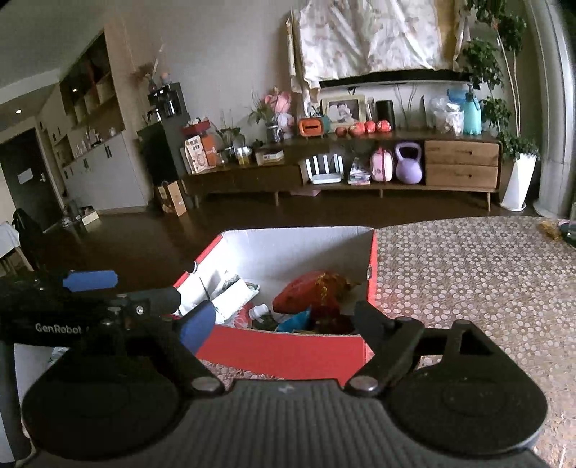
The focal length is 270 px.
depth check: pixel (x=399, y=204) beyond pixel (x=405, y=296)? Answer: Yes
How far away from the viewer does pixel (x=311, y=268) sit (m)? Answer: Roughly 0.48 m
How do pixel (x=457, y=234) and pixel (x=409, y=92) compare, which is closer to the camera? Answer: Pixel (x=457, y=234)
